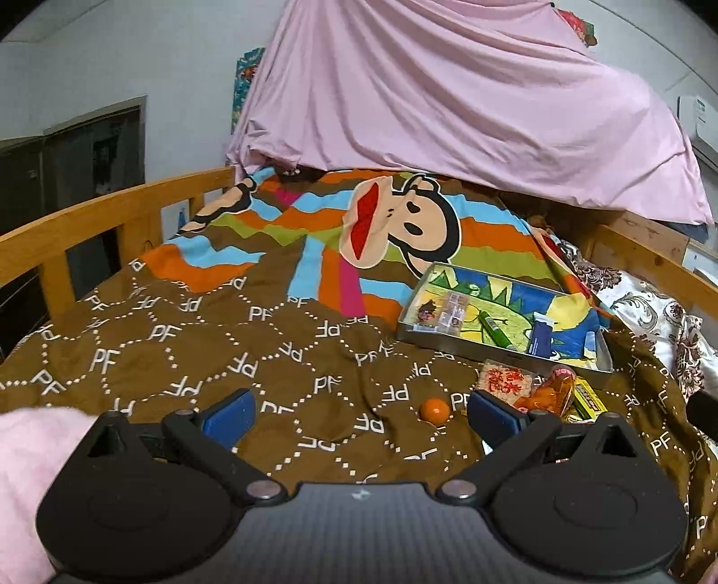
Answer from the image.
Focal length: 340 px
(1) Compute the norm of the vector from the metal tray @ (453, 344) to the green tube @ (493, 329). Tell me briefly.
Solution: It's about 9.6 cm.
(2) So how far away from us is the blue packet @ (542, 336) in this picture? Tell me briefly.
Solution: Around 51.4 cm.
(3) is the camera less than 90 cm away from the rice cracker pack @ (504, 380)
Answer yes or no.
Solution: yes
(4) The green tube @ (493, 329) is how far from the camera? Tell me briefly.
Solution: 52.0 cm from the camera.
(5) i need the depth for the orange bag @ (549, 395)
Tell me briefly.
Solution: Approximately 35.8 cm.
